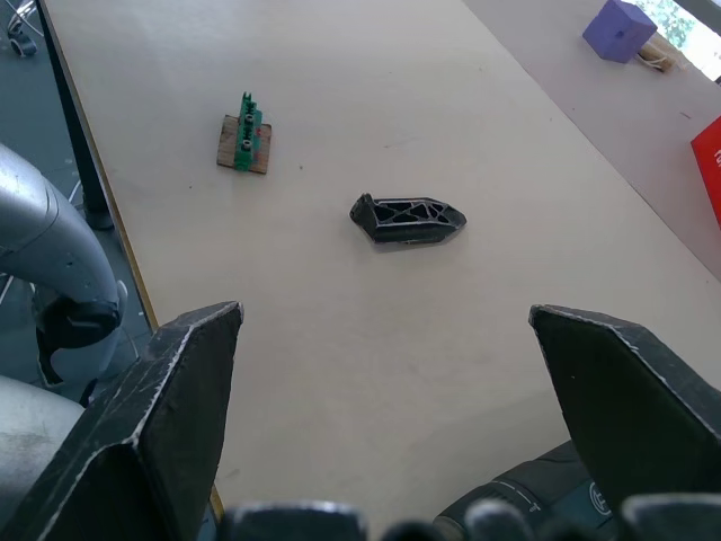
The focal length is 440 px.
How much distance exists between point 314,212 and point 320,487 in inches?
5.20

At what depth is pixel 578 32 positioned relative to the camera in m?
0.53

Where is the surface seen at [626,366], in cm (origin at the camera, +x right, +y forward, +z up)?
(4.3, 7.1, -1.6)

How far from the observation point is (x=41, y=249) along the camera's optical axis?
437 mm

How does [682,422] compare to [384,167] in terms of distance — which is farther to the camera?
[384,167]

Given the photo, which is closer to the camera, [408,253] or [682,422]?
[682,422]

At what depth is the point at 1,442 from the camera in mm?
269

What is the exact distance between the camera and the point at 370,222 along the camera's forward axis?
0.773 ft

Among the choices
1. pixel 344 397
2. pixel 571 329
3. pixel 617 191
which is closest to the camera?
pixel 571 329

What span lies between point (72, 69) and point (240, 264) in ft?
0.49

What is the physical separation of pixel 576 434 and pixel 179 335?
7.6 centimetres

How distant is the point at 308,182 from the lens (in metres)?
0.24

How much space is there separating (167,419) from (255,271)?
0.475 ft

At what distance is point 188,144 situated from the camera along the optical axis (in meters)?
0.23

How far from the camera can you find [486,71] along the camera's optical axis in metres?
0.40

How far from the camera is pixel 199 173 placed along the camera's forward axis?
0.22 meters

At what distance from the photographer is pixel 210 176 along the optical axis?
22.4 centimetres

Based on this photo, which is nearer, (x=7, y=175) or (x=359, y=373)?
(x=359, y=373)

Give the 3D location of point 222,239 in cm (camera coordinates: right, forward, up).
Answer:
(-6.5, 20.7, 1.2)

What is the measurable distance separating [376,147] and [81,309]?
1.557ft

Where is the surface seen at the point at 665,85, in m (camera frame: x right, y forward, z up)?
(0.365, 0.529, 0.216)

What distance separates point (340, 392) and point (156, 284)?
9.0cm

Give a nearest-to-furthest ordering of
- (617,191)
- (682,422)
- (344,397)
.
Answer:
(682,422) < (344,397) < (617,191)
